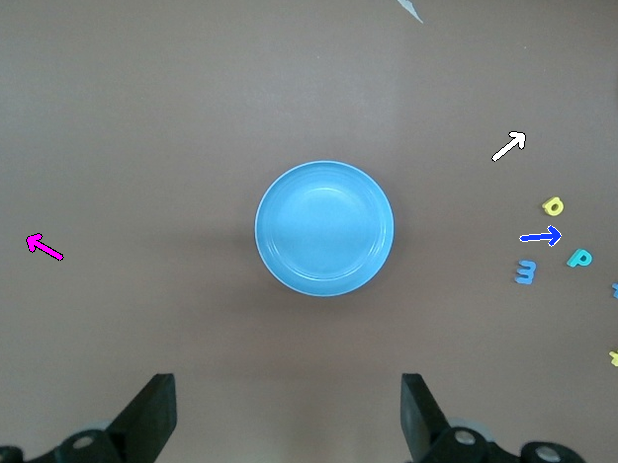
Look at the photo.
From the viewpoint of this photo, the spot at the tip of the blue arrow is 574 mm away.
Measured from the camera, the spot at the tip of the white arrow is 544 mm away.
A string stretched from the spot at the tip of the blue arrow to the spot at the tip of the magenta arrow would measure 790 mm.
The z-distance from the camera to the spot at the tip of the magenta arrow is 565 mm.
